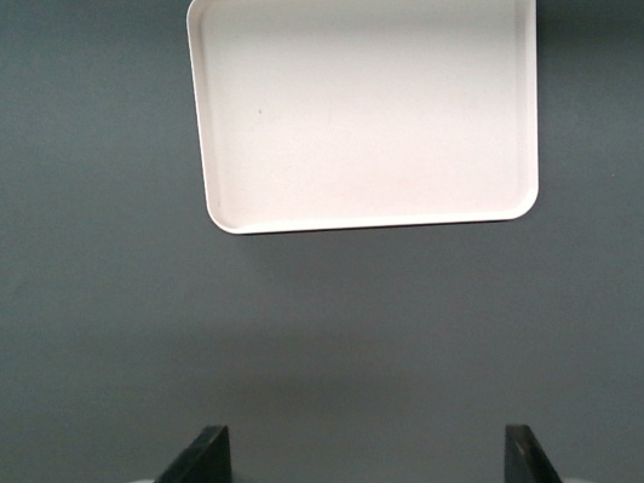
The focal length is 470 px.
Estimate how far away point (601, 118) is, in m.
0.51
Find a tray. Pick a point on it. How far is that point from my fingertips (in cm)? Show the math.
Where the fingertips would meet: at (362, 433), depth ≈ 15.5 cm
Tray: at (360, 103), depth ≈ 51.6 cm
Ahead = object depth - fingertip depth = 51.6 - 15.5 = 36.1 cm
Right of the fingertips ≈ -2.5 cm
Down from the fingertips ≈ -24.1 cm
Distance = √(ahead² + right² + down²) = √(36.1² + (-2.5)² + (-24.1)²) = 43.5 cm
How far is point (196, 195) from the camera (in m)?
0.54
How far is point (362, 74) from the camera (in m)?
0.51
